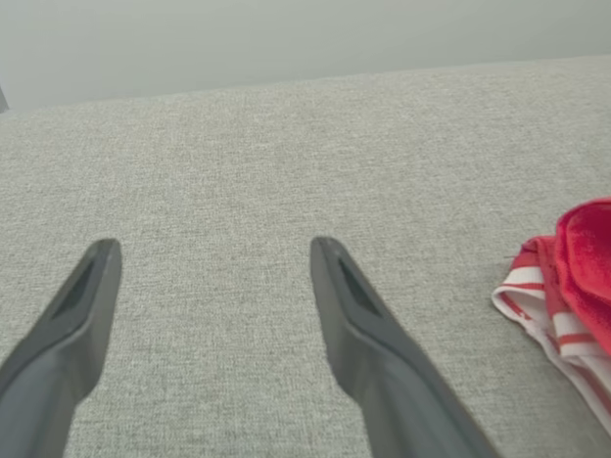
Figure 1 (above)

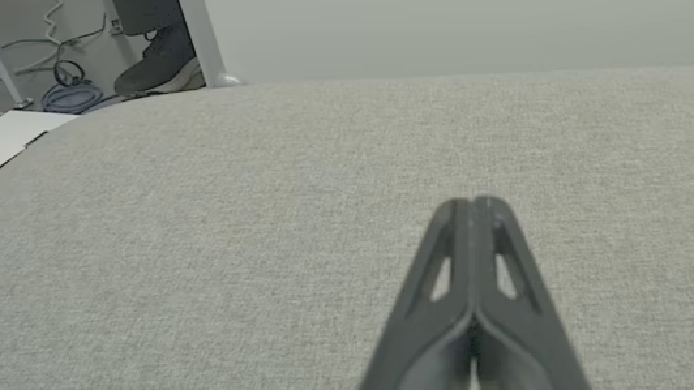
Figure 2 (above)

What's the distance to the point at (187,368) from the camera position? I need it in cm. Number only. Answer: 28.1
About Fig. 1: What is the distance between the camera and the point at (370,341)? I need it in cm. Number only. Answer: 8.3
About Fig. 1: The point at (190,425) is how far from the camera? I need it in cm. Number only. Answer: 16.8
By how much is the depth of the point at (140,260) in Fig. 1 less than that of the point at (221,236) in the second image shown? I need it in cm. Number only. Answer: 12.2
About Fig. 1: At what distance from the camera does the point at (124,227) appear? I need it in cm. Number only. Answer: 24.2
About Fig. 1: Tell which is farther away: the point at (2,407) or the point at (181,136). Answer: point at (181,136)
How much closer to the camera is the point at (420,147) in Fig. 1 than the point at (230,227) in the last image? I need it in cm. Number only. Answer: 4.9
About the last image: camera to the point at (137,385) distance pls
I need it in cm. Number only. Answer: 28.0
